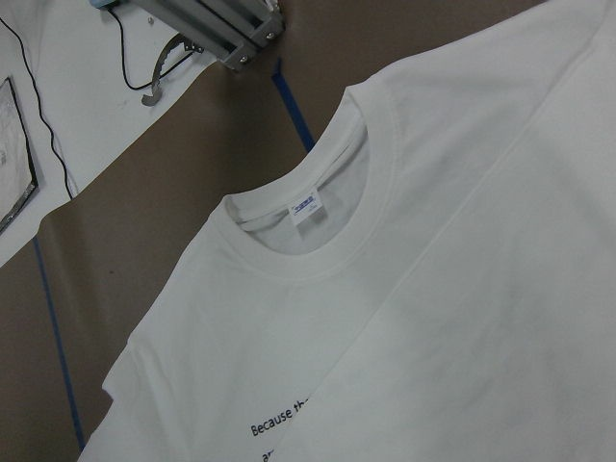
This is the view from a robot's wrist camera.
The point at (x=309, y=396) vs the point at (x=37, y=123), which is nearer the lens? point at (x=309, y=396)
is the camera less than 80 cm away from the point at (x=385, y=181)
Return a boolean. True
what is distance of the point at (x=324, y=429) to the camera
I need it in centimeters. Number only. 35.0
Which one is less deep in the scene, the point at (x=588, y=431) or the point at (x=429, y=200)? point at (x=588, y=431)
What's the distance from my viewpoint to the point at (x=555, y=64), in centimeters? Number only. 29.4
